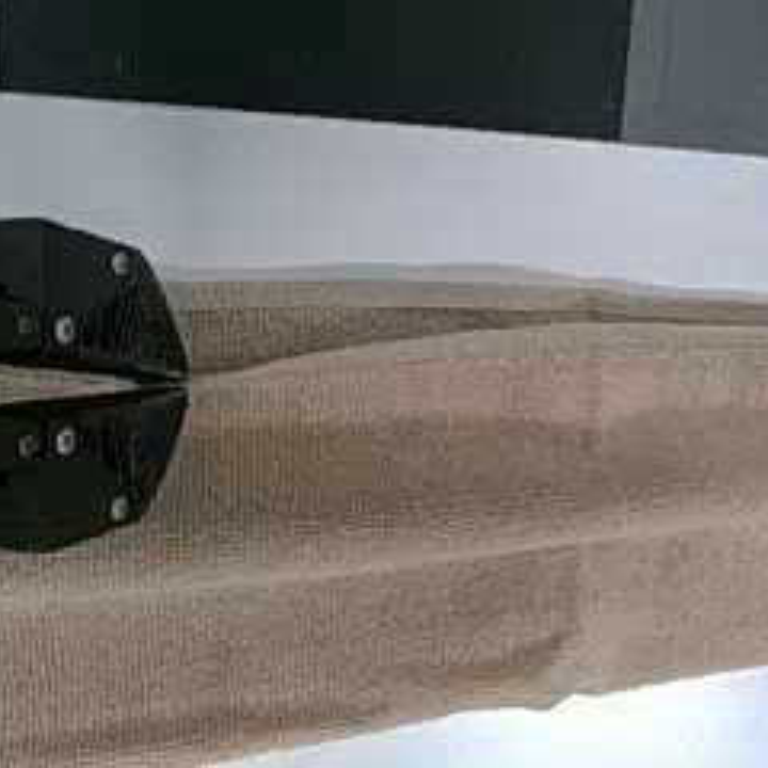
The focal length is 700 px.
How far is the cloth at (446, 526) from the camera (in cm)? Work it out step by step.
Real span ≈ 15.1 cm
Opposite edges: (446, 286), (446, 711)
Span in the image = 711 − 286 = 425 px
Distance from the camera = focal length × real span ÷ span in the image = 700 × 15.1 ÷ 425 = 24.9 cm
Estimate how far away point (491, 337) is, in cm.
23.9
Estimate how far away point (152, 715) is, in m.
0.221
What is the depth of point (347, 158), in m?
0.224
